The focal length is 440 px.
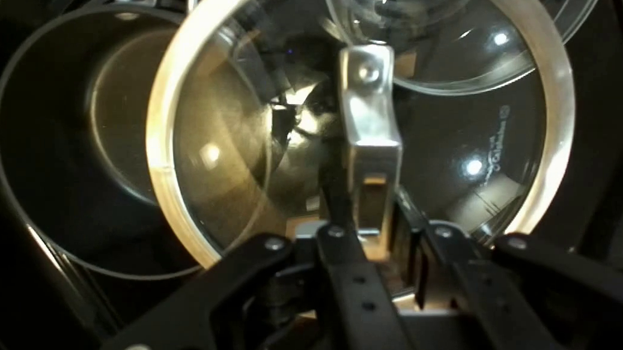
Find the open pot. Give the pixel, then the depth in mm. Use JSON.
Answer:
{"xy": [51, 148], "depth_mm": 315}

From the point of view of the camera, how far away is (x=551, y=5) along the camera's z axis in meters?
0.33

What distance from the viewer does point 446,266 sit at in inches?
4.45

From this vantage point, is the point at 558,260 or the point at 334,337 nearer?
the point at 334,337

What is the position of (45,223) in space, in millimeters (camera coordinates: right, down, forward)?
(-178, 32, 286)

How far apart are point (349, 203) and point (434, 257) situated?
4.0 cm

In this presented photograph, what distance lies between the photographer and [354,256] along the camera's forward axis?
117mm

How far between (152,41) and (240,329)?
301mm

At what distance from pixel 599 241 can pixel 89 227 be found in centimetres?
43.9

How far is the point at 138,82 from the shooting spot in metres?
0.36

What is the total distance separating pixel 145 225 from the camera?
358 mm

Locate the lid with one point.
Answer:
[441,131]

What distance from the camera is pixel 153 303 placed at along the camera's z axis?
17.66 inches

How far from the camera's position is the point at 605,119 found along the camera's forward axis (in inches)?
15.04

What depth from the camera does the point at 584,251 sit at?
42.1 centimetres

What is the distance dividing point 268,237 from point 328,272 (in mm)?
25

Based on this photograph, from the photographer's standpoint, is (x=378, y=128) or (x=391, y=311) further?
(x=378, y=128)

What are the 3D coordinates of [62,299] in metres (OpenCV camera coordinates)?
(-0.252, 0.126, 0.433)

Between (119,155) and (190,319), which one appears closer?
(190,319)
